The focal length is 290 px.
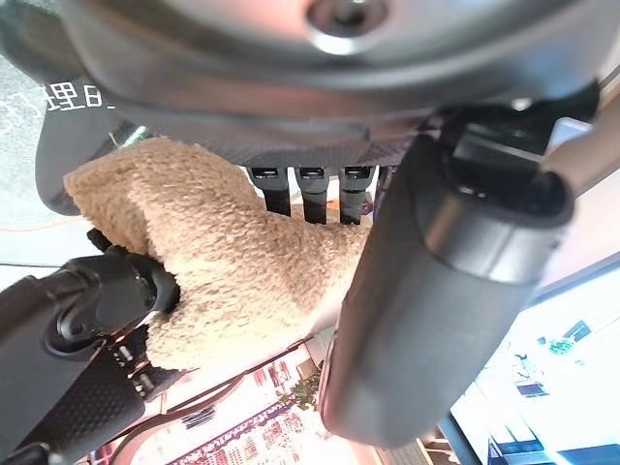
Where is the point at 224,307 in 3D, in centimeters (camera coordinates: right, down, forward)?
(-4.3, 2.7, 12.7)

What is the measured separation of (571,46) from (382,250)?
43mm

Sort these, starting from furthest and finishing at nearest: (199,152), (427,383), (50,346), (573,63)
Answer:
(199,152)
(50,346)
(427,383)
(573,63)

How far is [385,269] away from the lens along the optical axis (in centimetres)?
6.2

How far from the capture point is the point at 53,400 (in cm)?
11.5

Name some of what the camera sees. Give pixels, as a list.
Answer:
- cloth (233, 281)

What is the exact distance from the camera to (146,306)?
0.13 metres

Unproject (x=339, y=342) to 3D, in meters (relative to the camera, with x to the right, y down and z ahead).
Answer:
(0.004, 0.028, 0.086)

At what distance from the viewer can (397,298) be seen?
61 millimetres

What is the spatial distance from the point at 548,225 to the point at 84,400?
19.3 centimetres

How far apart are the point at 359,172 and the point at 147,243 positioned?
0.326 ft

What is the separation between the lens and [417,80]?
48mm

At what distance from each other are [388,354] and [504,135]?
5.1 cm

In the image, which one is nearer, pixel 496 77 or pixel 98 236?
pixel 496 77

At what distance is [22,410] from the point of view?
0.10m

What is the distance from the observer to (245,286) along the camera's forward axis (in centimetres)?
12.7

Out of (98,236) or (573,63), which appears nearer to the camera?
(573,63)

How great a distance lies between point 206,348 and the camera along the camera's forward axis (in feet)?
0.43
